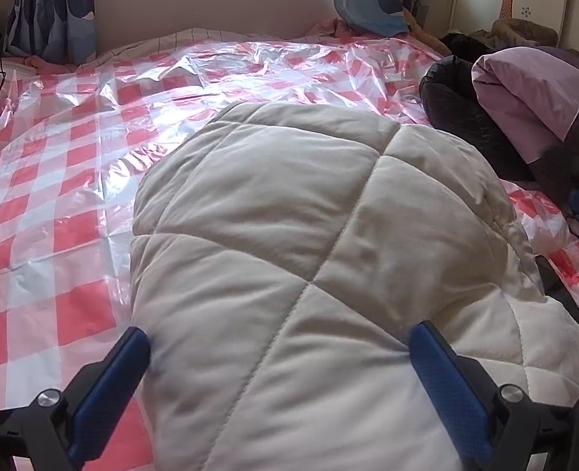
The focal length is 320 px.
Operator: Which of the black jacket @ <461, 110> and the cream quilted puffer jacket @ <309, 288> is at the front, depth-wise? Use a full sentence.
Robot: Of the two, the black jacket @ <461, 110> and the cream quilted puffer jacket @ <309, 288>, the one nearest the camera is the cream quilted puffer jacket.
Operator: Tell me the distance between the black jacket @ <461, 110> and the cream quilted puffer jacket @ <309, 288>. [cm] Roughly is fine. Use a full sentence.
Robot: The black jacket @ <461, 110> and the cream quilted puffer jacket @ <309, 288> sit about 53cm from each other.
Operator: I need to know: is the spot at <287, 20> over 240cm from the camera? True or false?
Robot: False
Operator: Is it the case that the spot at <154, 337> lies farther from the camera than the spot at <372, 26>? True or false?
Robot: False
